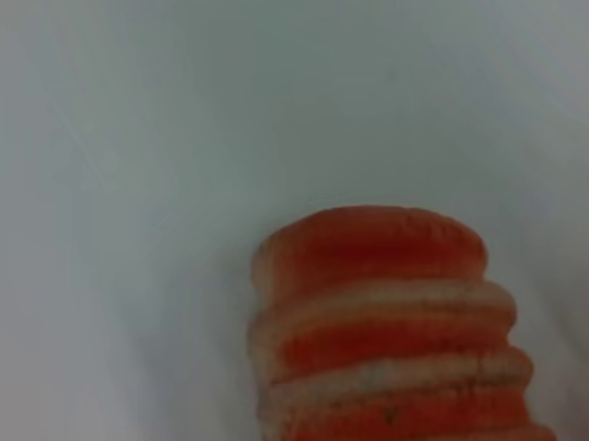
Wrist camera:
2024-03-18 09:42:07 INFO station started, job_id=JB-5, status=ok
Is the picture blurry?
Yes, the picture is blurry.
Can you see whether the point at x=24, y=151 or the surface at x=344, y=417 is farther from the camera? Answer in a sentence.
Between the point at x=24, y=151 and the surface at x=344, y=417, the object deeper in the scene is the point at x=24, y=151.
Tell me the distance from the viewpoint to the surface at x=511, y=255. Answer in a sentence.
Looking through the camera, the surface at x=511, y=255 is about 24.5 cm away.
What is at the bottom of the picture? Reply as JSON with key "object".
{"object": "red-orange ribbed object with pale ridges"}
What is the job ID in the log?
JB-5
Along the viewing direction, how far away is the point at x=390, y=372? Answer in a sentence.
The camera sees the point at x=390, y=372 at a depth of 17.9 cm.
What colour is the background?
Pale grey
